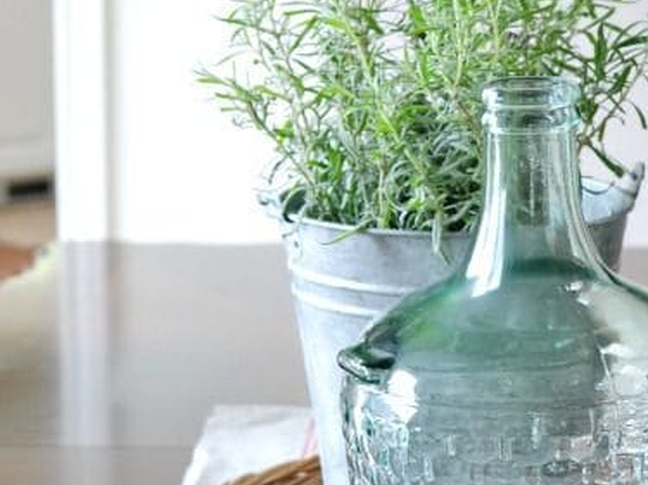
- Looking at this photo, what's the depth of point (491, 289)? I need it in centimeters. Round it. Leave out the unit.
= 165
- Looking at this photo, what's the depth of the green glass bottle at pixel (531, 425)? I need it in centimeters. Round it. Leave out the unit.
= 161
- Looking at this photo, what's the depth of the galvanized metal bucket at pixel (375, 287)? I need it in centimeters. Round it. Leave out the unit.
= 179
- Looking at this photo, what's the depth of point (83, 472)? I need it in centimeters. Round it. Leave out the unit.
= 209
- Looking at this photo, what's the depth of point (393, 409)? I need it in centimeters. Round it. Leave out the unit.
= 163
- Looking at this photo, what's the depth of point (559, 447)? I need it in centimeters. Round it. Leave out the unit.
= 161
